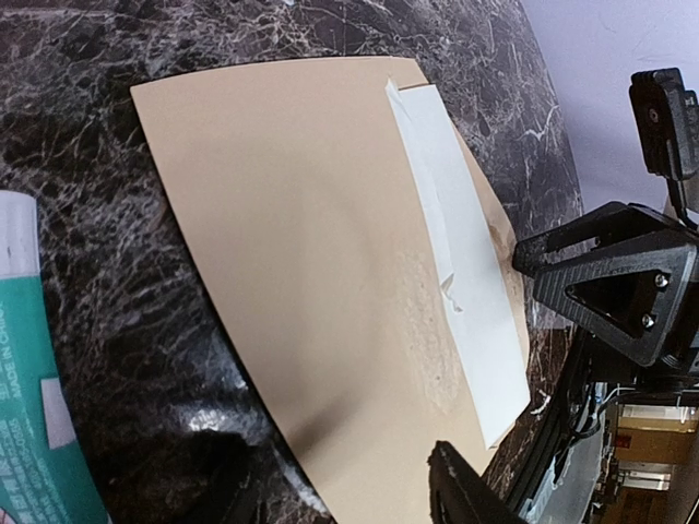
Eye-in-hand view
- Need depth of the teal glue stick at [28, 416] from the camera. (in millimetres)
- 43 millimeters
- does the camera sit more than 60 millimeters from the surface at [185, 280]
Yes or no?
- Yes
- is the surface at [71, 393] behind the surface at [341, 465] depth-wise
Yes or no?
- No
- Give the depth of the surface at [377, 102] relative to the camera. (in millimetres)
- 134 millimeters
- Between the teal glue stick at [28, 416] and the surface at [185, 280], how far is it? (in millimetres)
- 50 millimeters
- What is the depth value of the surface at [186, 414]? (in millimetres)
- 83 millimeters
